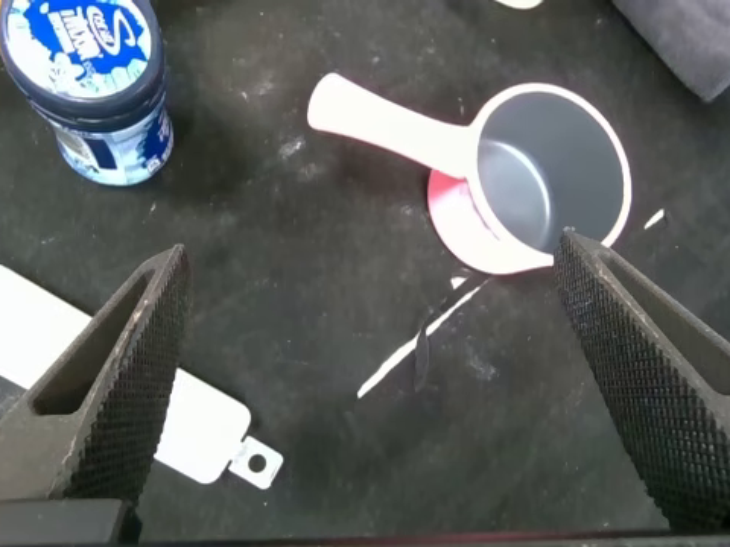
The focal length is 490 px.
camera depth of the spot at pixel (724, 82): 34.1 cm
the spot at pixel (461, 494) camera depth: 25.1 cm
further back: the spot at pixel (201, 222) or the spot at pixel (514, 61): the spot at pixel (514, 61)
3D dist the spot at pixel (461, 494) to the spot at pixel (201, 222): 18.6 cm
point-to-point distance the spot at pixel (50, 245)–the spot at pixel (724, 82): 41.7 cm
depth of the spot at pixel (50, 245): 20.4 cm
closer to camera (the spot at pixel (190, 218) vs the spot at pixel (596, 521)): the spot at pixel (190, 218)
